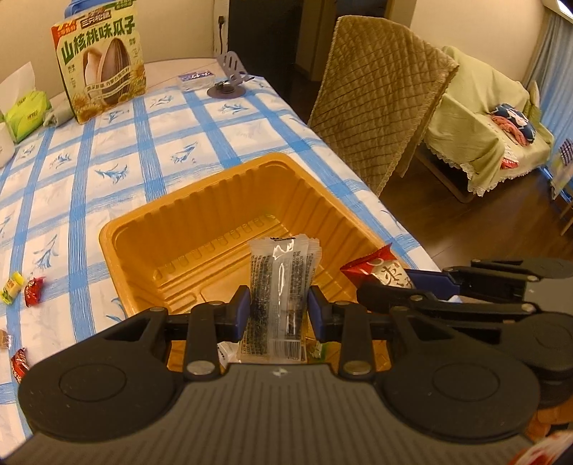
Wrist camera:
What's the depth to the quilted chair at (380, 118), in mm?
Maybe 725 millimetres.
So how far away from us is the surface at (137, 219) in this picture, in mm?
Its depth is about 217 millimetres.
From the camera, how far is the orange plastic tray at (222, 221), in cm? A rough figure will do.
Estimated at 28 centimetres.
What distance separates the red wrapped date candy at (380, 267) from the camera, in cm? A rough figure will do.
I'd say 17 centimetres.
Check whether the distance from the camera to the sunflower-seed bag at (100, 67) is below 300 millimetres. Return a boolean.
false
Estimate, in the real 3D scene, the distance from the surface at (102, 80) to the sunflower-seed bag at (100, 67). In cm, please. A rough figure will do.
Approximately 3 centimetres.
